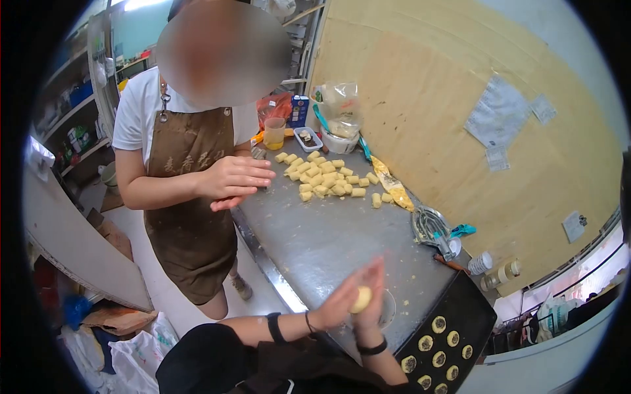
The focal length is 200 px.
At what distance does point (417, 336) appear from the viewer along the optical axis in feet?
1.864

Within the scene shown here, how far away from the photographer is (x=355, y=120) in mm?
1045

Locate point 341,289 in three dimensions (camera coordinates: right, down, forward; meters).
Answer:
(0.019, 0.156, 0.318)

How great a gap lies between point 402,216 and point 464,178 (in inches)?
14.00

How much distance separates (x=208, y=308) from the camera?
1.979 feet

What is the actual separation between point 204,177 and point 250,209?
1.435 feet

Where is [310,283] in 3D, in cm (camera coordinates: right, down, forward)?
(-6.5, 30.0, 65.5)

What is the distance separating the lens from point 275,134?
95.0cm

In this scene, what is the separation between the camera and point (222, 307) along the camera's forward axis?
0.660 m

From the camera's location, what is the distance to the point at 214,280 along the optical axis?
639mm

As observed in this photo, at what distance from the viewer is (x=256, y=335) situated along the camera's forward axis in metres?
0.300

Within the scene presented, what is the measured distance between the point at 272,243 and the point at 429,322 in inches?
26.87

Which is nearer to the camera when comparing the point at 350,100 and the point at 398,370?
the point at 398,370

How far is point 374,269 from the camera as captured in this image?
36.6 centimetres

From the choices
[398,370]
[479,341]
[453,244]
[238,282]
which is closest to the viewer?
[398,370]

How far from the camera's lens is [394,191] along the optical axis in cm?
99.7

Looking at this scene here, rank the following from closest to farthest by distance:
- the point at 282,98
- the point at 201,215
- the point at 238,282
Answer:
the point at 201,215, the point at 282,98, the point at 238,282

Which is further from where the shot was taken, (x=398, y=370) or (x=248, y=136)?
(x=248, y=136)

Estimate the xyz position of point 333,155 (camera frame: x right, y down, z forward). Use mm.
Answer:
(22, -231, 1119)

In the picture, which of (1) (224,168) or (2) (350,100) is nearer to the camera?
(1) (224,168)

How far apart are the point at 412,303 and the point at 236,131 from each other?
85.3 centimetres

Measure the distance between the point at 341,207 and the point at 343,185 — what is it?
0.103 metres

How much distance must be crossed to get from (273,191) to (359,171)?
0.471 metres
